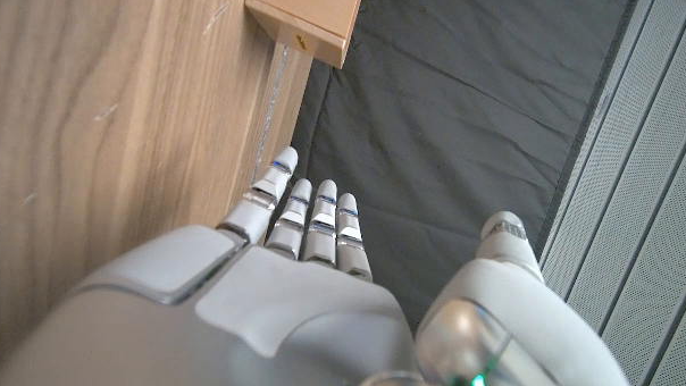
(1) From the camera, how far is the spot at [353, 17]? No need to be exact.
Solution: Its depth is about 23 centimeters.
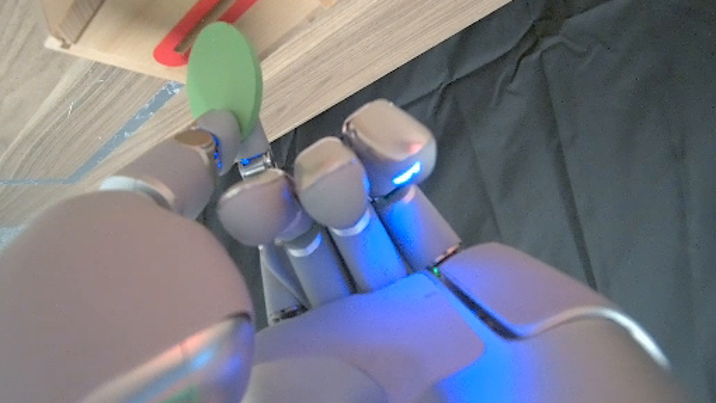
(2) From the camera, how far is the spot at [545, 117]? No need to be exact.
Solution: Its depth is about 44 centimeters.
